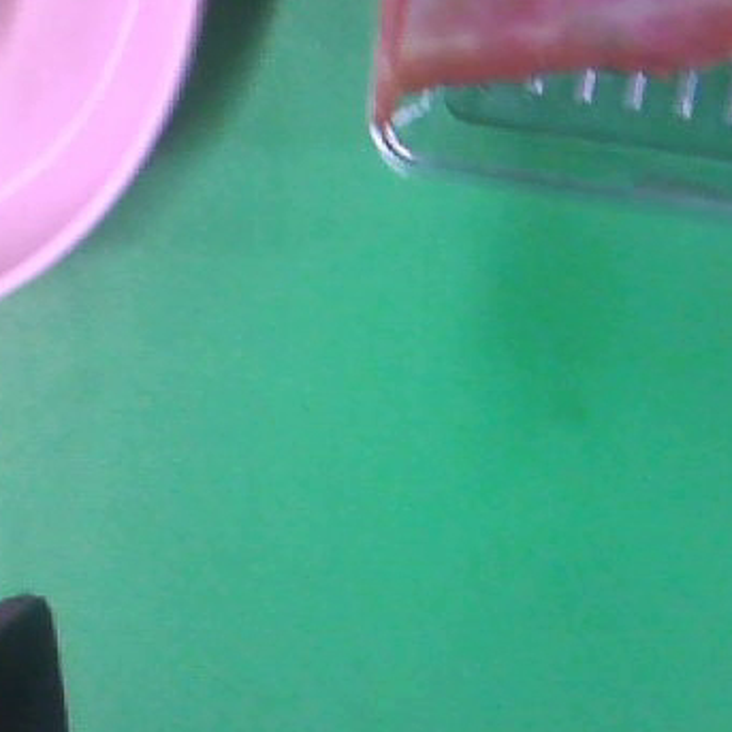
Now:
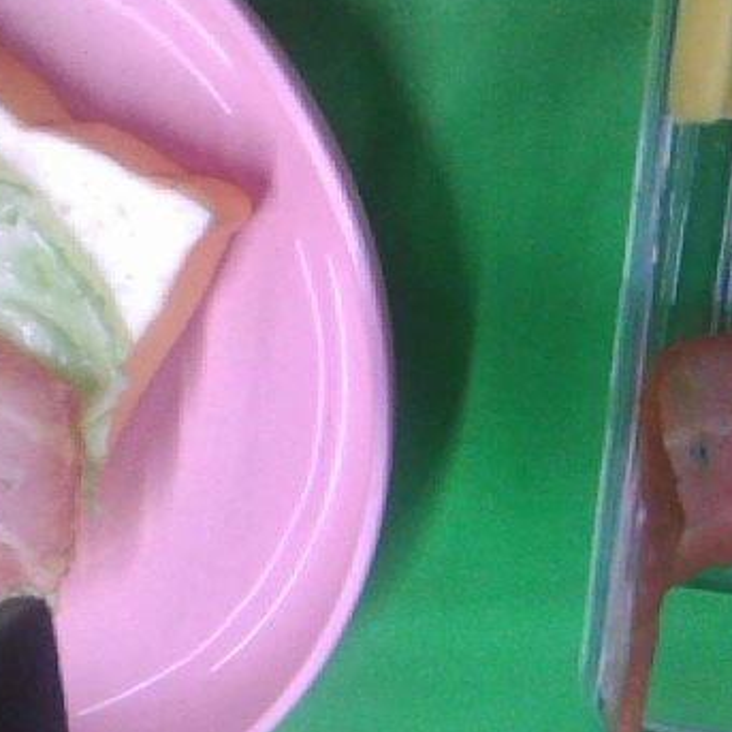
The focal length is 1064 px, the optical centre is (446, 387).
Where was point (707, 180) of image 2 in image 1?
out of view
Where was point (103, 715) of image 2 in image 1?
out of view
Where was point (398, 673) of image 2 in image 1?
[223, 211]
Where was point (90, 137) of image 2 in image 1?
out of view
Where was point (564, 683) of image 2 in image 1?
[371, 217]
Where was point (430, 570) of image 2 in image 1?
[254, 112]
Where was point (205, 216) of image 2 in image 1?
out of view
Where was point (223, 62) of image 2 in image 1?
out of view
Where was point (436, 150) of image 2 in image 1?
out of view
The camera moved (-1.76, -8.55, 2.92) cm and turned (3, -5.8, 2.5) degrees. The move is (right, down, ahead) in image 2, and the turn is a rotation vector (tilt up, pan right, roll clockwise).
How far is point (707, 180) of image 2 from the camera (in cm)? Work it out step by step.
In image 1: out of view, so can't triangulate
Depth by eye ~ 18.9 cm
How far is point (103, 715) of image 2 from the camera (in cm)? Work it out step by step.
In image 1: out of view, so can't triangulate
Depth by eye ~ 23.1 cm
